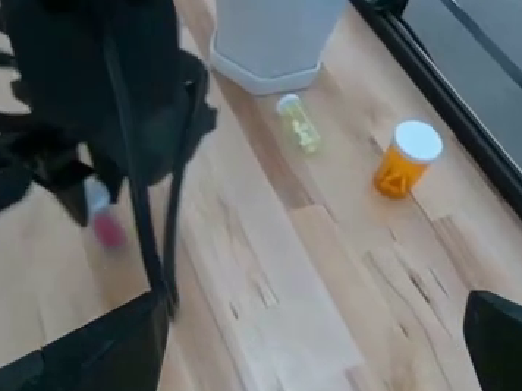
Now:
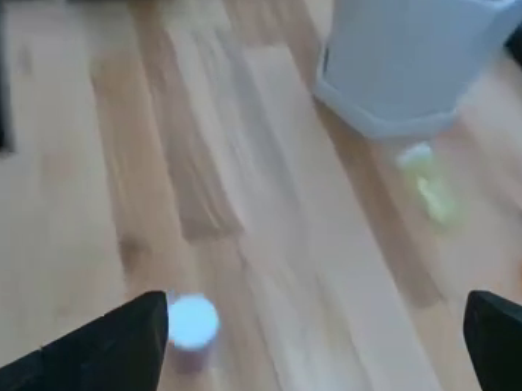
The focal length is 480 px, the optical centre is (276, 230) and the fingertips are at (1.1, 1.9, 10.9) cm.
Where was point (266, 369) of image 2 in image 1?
[184, 259]
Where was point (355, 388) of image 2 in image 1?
[248, 266]
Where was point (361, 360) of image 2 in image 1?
[252, 248]
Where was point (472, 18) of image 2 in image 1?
out of view
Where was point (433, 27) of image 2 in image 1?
[279, 5]
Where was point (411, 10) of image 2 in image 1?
out of view
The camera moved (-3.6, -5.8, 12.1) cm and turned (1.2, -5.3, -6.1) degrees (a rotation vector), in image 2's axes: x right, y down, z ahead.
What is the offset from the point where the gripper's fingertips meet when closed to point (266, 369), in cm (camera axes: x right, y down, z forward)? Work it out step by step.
Match in image 1: (184, 259)
Lens distortion: small
Without the rotation = (184, 259) rotated by (-1.2, 5.3, 6.1) degrees = (226, 261)
Disparity in y = 261 - 369 = -108 px
Pixels from centre = 261 - 230 = 31 px
Depth = (focal length × move down - pixels from centre × move ahead) / disparity = (480 × (-5.8) - 31 × 12.1) / (-108) = (-2784 - 375.1) / (-108) = -3159.1 / (-108) = 29.3 cm
Right of the camera = (x - centre x) × depth / focal length = (266 - 276) × 29.3 / 480 = -0.6 cm
Down from the camera = (y - centre y) × depth / focal length = (369 - 230) × 29.3 / 480 = 8.5 cm
From the fingertips = (right, down, depth) - fingertips = (-0.6, 8.5, 29.3) - (1.1, 1.9, 10.9) = (-1.7, 6.6, 18.4) cm
Between the fingers? no
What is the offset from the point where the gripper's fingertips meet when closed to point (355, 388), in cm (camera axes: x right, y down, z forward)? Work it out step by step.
Match in image 1: (248, 266)
Lens distortion: small
Without the rotation = (248, 266) rotated by (-1.2, 5.3, 6.1) degrees = (288, 275)
Disparity in y = 275 - 388 = -113 px
Pixels from centre = 275 - 230 = 45 px
Depth = (focal length × move down - pixels from centre × move ahead) / disparity = (480 × (-5.8) - 45 × 12.1) / (-113) = (-2784 - 544.5) / (-113) = -3328.5 / (-113) = 29.5 cm
Right of the camera = (x - centre x) × depth / focal length = (355 - 276) × 29.5 / 480 = 4.9 cm
Down from the camera = (y - centre y) × depth / focal length = (388 - 230) × 29.5 / 480 = 9.7 cm
From the fingertips = (right, down, depth) - fingertips = (4.9, 9.7, 29.5) - (1.1, 1.9, 10.9) = (3.8, 7.8, 18.6) cm
Between the fingers? no
